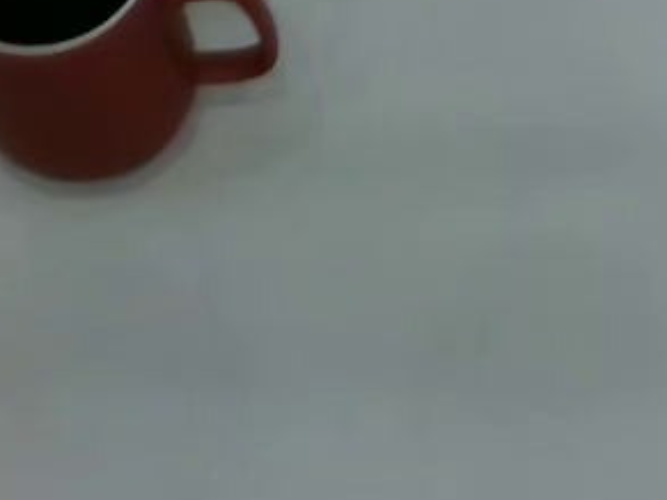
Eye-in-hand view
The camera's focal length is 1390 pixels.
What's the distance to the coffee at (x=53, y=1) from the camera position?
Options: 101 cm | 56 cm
56 cm
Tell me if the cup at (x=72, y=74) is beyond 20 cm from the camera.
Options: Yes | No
Yes
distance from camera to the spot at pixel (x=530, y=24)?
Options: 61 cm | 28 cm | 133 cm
61 cm
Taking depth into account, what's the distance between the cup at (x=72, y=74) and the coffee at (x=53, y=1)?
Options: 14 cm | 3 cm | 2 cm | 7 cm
7 cm
